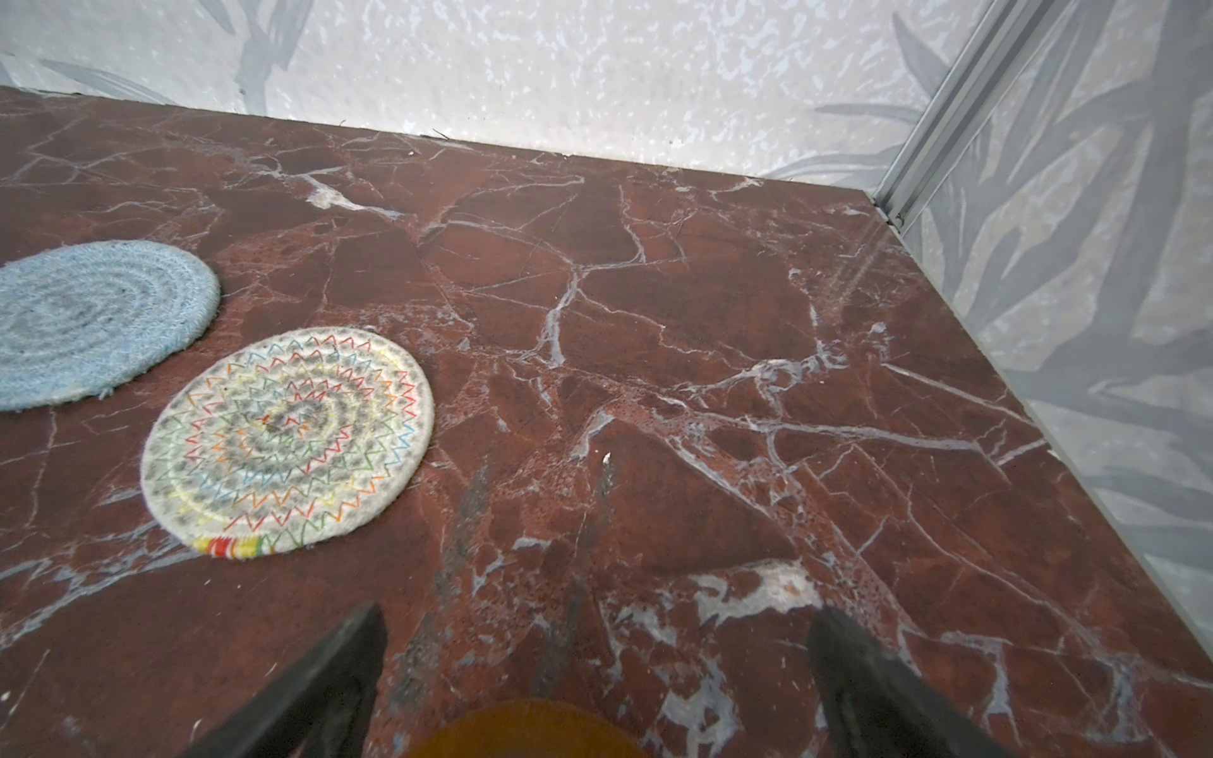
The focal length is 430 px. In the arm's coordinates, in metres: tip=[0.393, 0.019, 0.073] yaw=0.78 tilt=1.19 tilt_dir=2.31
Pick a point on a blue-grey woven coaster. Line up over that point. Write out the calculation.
Blue-grey woven coaster: at (103, 306)
Spot straight below the gripper: (566, 678)
Gap right in the image: about -0.230 m
Gap up in the image: about 0.140 m
Image right, in the arm's axes = (cos(yaw), sin(yaw)) = (cos(0.78), sin(0.78)) = (0.711, 0.703)
Image up, in the arm's axes = (-sin(yaw), cos(yaw)) = (-0.703, 0.711)
Move = gap right * image right + gap up * image up = -0.230 * (0.711, 0.703) + 0.140 * (-0.703, 0.711) = (-0.262, -0.062) m
Target = tip + move = (0.393, 0.019) + (-0.262, -0.062) = (0.131, -0.043) m
Length of the move = sqrt((-0.262)^2 + (-0.062)^2) = 0.269 m
Lined up before moving (within 0.02 m)? 0.269 >= 0.02, so no
